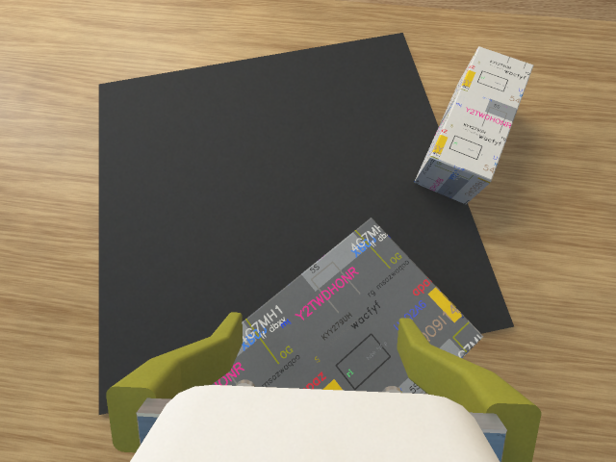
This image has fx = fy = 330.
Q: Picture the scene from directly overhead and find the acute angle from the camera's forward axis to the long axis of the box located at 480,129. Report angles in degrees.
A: about 30 deg
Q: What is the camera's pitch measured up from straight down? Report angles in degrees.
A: about 18 deg
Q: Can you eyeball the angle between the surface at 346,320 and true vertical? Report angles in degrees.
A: about 90 deg
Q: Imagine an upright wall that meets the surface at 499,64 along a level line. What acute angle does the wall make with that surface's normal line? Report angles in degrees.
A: about 0 deg
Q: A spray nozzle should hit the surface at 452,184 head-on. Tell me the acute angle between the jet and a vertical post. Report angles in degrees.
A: about 90 deg
